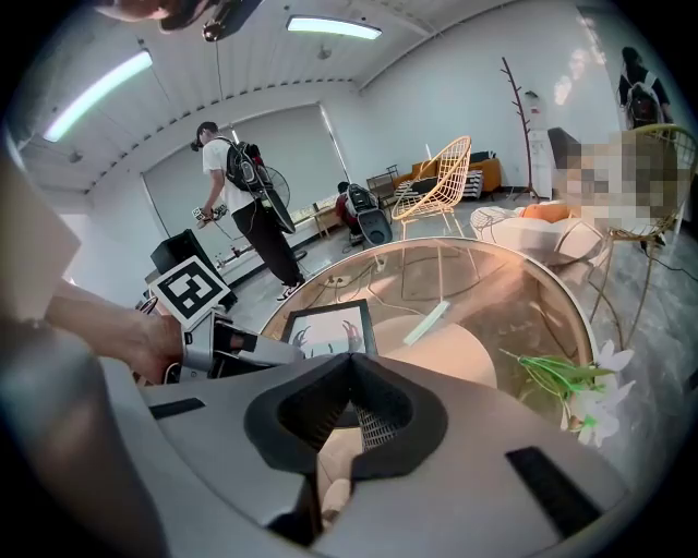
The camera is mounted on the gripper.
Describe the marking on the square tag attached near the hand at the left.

It has a black-and-white blocky marker pattern with a white border.

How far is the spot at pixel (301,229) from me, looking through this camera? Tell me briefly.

About 8.9 feet from the camera.

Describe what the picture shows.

A fisheye view from a gripper shows a round glass table with a framed picture and white flowers, in a bright room with wire chairs, a sofa and people wearing backpacks.

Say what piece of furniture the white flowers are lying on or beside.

The round glass-topped table.

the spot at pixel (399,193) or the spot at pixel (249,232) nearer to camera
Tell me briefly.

Going with the spot at pixel (249,232).

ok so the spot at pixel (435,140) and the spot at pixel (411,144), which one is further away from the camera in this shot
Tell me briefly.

I think the spot at pixel (411,144).

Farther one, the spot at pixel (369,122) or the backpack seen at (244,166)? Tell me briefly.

The spot at pixel (369,122) sits farther back.

